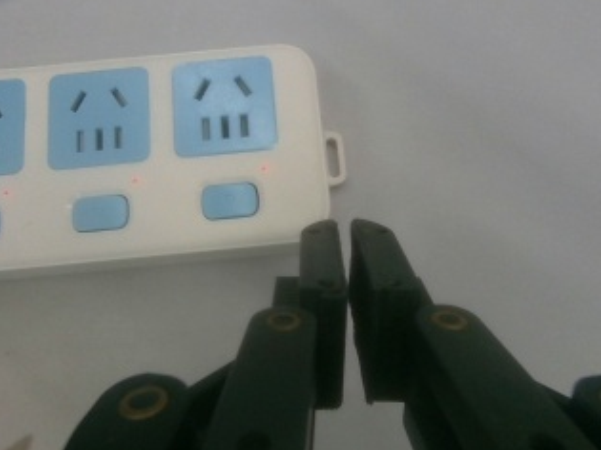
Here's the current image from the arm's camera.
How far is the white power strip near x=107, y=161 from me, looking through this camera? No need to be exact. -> 137mm
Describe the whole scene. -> A white power strip with light blue sockets and switches lies on a plain pale grey surface, running off the left edge of the view. Small red lights show near its switches. A dark two-fingered gripper reaches up from the bottom, with its fingertips close together near the strip's corner.
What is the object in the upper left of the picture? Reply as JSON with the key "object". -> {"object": "power strip"}
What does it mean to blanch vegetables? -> Boil briefly, then cool in ice water.
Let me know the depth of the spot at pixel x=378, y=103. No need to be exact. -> 171mm
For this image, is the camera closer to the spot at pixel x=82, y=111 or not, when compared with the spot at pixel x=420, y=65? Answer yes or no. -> yes
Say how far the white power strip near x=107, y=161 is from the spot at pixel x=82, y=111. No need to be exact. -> 20mm
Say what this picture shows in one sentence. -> A dark gripper points toward a white power strip with blue sockets and switches on a pale surface.
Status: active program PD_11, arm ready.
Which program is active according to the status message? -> The active program is PD_11.
